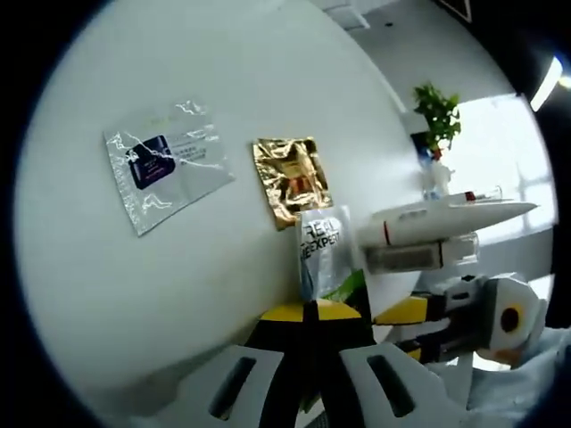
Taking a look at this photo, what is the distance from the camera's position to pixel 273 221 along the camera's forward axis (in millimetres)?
117

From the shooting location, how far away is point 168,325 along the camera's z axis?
0.061 m

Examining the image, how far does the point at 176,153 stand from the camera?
78mm

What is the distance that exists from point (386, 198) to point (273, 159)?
0.717 ft

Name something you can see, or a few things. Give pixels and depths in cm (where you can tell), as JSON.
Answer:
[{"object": "silver sachet", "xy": [321, 252], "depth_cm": 13.4}, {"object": "white desk", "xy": [178, 285], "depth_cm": 7.0}, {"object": "clear sachet", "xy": [164, 163]}, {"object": "white tube", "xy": [437, 223], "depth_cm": 13.1}, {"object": "gold sachet", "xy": [292, 178], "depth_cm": 13.4}]

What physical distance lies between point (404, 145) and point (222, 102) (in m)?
0.665

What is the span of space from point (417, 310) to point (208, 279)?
6.19 inches

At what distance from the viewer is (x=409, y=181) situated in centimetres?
48.4

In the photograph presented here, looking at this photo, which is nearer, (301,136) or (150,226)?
(150,226)

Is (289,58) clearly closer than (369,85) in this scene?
Yes

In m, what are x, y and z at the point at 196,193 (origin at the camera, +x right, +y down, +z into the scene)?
(-0.055, -0.013, 0.085)

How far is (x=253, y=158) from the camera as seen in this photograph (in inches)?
4.50

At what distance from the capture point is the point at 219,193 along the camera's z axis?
9.4cm

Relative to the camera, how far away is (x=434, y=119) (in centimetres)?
67.2

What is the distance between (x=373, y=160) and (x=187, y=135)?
0.258m

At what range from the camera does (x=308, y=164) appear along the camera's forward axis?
150 mm

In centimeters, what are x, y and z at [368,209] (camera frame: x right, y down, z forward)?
(8.0, -1.2, 22.1)

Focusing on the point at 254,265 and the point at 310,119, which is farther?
the point at 310,119
